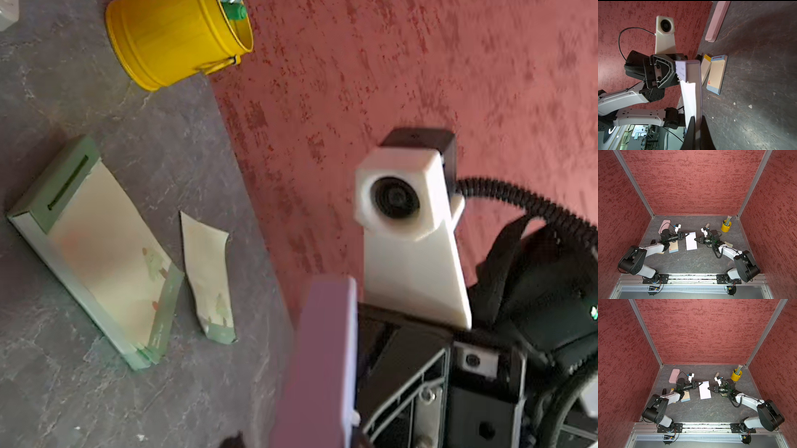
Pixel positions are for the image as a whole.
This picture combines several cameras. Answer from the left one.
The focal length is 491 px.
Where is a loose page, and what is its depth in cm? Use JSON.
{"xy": [207, 278], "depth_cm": 51.2}
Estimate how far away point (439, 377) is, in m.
0.19
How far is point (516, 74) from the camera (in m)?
0.68
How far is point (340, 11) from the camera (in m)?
0.72
